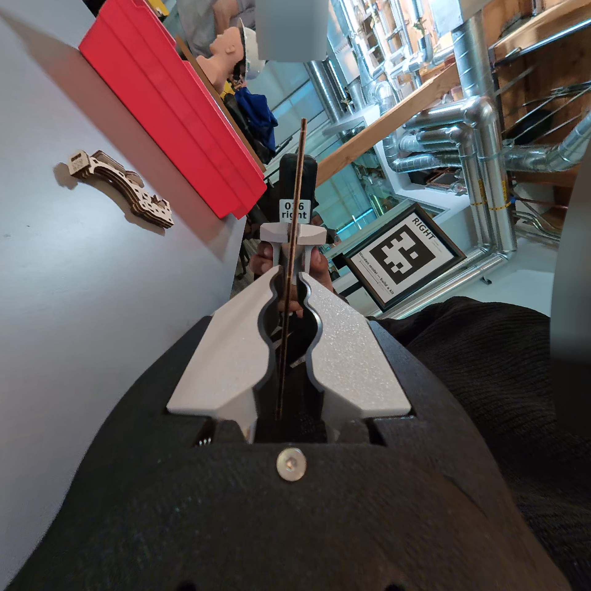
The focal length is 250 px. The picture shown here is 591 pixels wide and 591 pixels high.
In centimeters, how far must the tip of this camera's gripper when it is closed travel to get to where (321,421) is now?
15.8

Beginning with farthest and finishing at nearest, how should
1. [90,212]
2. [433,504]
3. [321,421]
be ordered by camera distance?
1. [321,421]
2. [90,212]
3. [433,504]

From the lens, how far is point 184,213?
32.6 centimetres

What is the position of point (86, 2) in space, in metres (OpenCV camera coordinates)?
(-1.771, -2.485, 2.099)

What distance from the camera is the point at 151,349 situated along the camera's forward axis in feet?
0.519

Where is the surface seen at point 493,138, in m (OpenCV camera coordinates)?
(1.660, -1.319, 2.078)

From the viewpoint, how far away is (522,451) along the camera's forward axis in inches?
7.69

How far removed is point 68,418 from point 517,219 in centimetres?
409.1

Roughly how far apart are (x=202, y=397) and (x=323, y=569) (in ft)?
0.143

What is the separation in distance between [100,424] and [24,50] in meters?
0.333

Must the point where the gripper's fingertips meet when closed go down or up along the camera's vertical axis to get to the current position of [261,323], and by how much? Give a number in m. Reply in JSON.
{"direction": "down", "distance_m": 0.025}

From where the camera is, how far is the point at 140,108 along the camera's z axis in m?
0.352

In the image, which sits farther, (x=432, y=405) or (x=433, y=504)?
(x=432, y=405)

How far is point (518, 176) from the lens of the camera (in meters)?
2.612

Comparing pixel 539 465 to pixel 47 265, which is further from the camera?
pixel 539 465

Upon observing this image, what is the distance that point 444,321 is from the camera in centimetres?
34.9

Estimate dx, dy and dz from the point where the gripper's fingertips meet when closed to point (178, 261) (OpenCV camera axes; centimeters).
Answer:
(-11.6, -1.9, 9.4)

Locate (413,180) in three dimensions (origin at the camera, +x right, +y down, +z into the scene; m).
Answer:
(1.991, -1.940, 4.172)

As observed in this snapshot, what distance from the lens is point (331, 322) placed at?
9.4 centimetres

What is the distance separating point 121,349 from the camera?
0.460ft

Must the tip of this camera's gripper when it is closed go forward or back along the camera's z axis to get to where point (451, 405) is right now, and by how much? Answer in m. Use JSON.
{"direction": "back", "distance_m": 0.087}

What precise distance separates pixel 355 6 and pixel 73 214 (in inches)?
203.44

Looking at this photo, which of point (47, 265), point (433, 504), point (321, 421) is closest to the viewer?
point (433, 504)

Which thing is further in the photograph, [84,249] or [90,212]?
[90,212]

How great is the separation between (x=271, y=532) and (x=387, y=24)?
5.525 meters

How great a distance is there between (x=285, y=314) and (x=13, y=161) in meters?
0.186

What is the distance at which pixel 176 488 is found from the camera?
0.153ft
